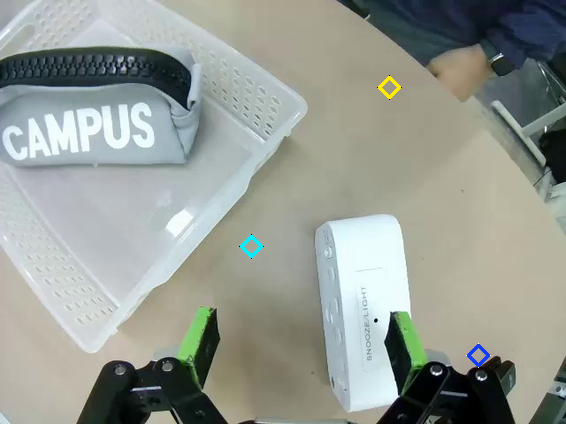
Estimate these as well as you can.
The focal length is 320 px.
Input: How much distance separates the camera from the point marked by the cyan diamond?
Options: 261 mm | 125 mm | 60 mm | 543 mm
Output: 261 mm
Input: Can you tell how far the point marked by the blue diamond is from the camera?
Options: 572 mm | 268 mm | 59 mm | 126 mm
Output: 268 mm
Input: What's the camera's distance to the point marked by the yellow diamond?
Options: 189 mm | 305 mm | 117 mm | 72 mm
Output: 305 mm
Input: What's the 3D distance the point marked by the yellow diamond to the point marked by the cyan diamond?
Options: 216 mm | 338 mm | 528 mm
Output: 216 mm
